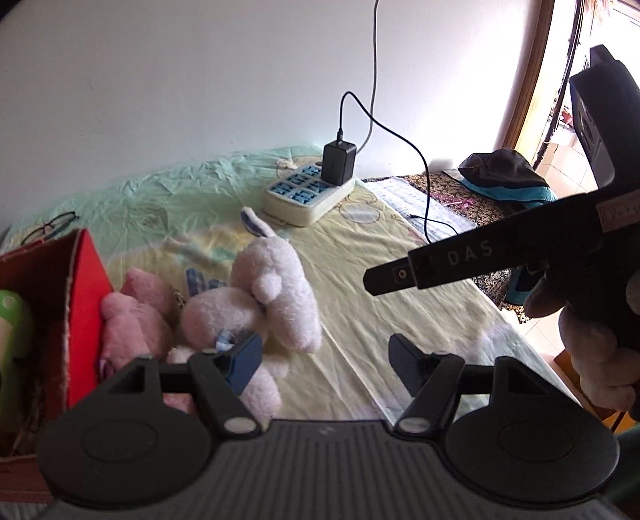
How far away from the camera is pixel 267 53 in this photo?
482mm

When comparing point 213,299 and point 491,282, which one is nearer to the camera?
point 213,299

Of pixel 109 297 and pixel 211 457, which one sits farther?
pixel 109 297

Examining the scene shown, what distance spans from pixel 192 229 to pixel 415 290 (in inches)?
12.68

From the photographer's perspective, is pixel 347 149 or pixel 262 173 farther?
pixel 262 173

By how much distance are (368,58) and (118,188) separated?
632mm

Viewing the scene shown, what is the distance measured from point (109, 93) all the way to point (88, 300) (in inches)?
18.05

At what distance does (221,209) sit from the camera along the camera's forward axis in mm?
445

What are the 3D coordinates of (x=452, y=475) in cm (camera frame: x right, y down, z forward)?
(2.3, 4.0, 4.3)

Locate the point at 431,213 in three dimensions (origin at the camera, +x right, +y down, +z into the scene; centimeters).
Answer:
(26.4, -13.8, 73.8)

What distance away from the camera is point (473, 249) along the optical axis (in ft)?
0.34

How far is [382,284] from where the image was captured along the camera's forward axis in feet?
0.58

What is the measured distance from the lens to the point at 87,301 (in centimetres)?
16.3

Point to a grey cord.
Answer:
[375,60]

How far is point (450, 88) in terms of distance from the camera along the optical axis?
0.76m

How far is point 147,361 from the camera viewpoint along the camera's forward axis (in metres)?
0.08

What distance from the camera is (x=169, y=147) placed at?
509 mm

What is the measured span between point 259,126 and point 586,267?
64.0 centimetres
